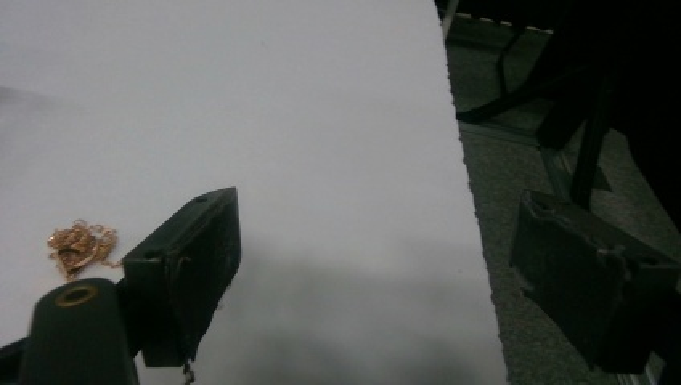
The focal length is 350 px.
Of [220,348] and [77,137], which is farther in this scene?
[77,137]

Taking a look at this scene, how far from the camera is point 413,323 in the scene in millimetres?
124

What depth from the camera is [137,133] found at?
167mm

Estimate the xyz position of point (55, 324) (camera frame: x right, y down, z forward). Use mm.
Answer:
(-43, 20, 53)

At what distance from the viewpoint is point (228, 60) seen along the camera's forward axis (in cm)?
22.1

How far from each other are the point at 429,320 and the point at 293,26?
23.3 centimetres

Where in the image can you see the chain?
(82, 244)

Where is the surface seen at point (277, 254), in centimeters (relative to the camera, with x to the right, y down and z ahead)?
(-2.4, 2.4, 13.5)

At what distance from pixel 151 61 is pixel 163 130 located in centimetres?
6.7

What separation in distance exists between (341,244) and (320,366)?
0.047 meters

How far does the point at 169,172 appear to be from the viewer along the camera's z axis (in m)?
0.154

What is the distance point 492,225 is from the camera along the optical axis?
1045 mm

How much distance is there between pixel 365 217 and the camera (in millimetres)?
153

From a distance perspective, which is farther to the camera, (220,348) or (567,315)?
(220,348)

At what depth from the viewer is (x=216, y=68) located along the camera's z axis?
0.699ft

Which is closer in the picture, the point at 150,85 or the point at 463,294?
the point at 463,294

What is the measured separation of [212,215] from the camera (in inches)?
3.14

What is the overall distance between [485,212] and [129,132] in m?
1.070
